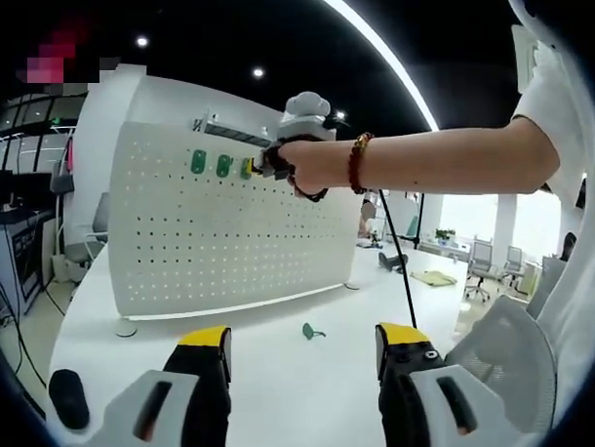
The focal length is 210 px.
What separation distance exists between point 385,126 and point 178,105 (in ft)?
12.595

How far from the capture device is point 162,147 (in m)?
0.289

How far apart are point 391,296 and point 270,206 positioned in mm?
515

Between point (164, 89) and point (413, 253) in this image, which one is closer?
point (413, 253)

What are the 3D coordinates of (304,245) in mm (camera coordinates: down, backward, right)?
(59, -551, 20)

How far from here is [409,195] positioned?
2.005m

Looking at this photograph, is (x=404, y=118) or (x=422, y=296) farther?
(x=404, y=118)

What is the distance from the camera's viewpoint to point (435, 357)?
62 mm

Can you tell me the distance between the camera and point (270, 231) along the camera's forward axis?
1.549ft

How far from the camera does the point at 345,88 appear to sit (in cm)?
274.4

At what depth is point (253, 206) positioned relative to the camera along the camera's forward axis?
0.432 m

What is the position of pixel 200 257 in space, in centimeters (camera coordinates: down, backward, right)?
(6.5, -37.2, -19.2)

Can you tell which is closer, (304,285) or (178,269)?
(178,269)

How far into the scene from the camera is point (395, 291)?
68.3cm

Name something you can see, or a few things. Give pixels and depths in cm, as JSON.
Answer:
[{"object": "tabletop", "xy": [275, 383], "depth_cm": 23.8}]

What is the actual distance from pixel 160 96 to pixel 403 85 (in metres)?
3.025

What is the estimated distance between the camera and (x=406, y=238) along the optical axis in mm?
2035

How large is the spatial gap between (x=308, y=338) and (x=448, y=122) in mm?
4300
